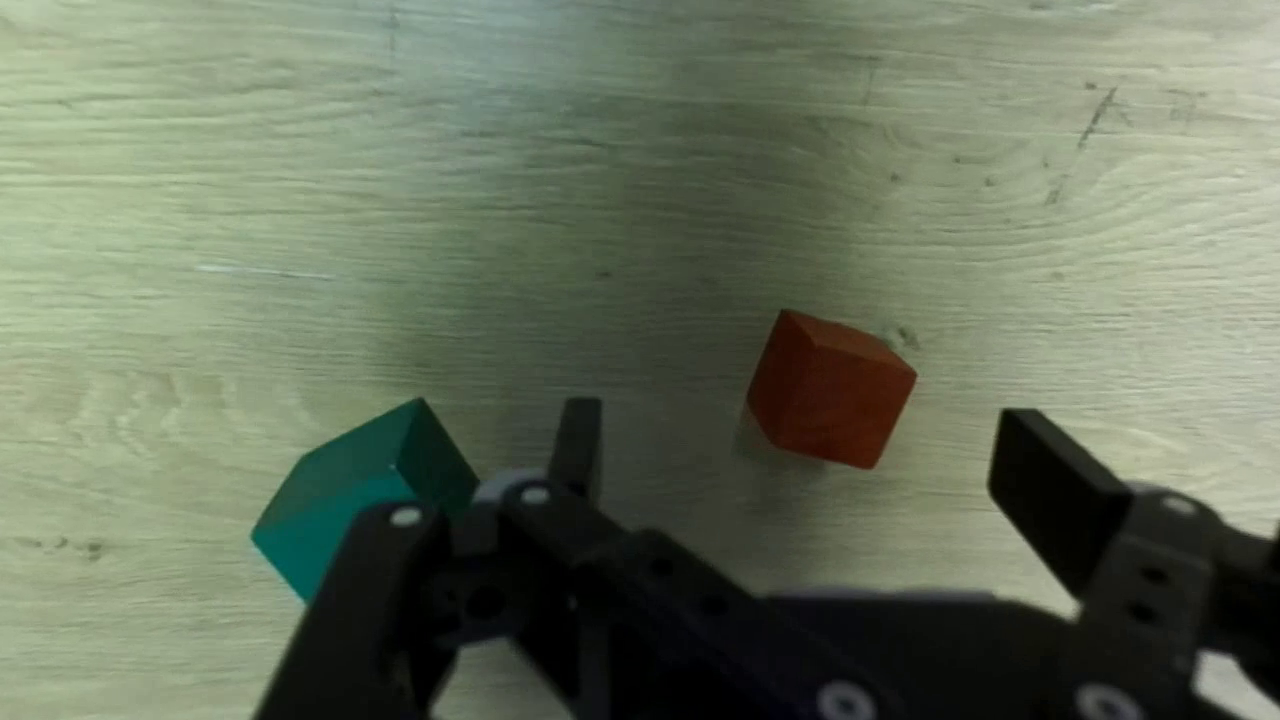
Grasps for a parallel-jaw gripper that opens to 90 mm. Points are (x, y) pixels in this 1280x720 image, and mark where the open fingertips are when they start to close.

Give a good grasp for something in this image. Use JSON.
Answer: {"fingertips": [[772, 463], [861, 281]]}

